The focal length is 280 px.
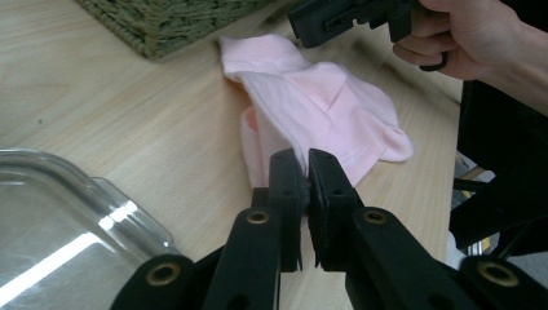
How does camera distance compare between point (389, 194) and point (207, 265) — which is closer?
point (207, 265)

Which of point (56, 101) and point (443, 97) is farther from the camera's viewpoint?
point (443, 97)

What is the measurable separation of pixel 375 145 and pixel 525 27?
158mm

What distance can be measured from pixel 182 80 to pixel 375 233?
14.5 centimetres

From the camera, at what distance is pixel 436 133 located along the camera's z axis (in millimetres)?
274

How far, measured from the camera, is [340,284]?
0.147 meters

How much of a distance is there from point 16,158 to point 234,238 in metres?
0.105

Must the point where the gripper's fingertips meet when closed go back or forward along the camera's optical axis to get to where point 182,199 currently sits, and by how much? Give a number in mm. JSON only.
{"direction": "forward", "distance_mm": 20}

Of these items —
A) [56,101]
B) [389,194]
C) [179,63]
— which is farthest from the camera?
[389,194]

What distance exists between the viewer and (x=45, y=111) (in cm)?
12.6

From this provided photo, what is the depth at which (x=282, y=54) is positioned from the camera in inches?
8.63

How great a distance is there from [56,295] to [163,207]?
4.7cm

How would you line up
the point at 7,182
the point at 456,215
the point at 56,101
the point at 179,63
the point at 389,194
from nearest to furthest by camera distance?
the point at 7,182, the point at 56,101, the point at 179,63, the point at 389,194, the point at 456,215

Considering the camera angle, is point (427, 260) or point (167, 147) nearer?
point (427, 260)

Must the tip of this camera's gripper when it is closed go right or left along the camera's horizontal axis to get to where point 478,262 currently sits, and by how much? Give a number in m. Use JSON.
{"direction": "right", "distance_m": 0.033}

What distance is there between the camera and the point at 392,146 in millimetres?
221

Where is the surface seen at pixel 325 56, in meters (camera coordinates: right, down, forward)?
(0.046, -0.090, 0.253)

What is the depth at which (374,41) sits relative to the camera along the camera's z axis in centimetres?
31.5

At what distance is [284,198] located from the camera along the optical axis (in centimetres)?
7.9

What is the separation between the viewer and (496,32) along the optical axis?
21.1cm

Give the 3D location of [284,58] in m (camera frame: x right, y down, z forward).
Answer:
(0.008, -0.075, 0.219)

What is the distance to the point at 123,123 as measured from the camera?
0.458 ft

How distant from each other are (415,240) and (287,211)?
33 mm

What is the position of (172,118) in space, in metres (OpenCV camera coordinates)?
(-0.056, -0.020, 0.153)

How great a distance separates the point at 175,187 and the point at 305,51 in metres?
0.170

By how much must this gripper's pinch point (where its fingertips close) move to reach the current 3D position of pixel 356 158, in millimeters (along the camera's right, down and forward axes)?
(47, -5, 83)

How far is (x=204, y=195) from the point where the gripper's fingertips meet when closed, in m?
0.053
